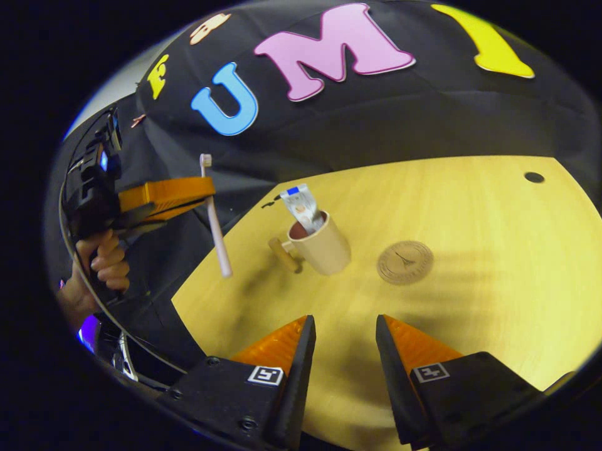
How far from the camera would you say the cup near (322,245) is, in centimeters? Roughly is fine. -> 30cm
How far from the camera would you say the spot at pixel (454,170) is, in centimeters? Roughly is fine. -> 38cm
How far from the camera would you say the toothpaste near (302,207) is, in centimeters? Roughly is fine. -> 30cm
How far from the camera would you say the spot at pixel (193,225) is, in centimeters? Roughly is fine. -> 104cm
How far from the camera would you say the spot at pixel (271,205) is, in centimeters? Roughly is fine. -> 79cm
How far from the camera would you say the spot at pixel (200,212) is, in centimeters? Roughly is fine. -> 104cm
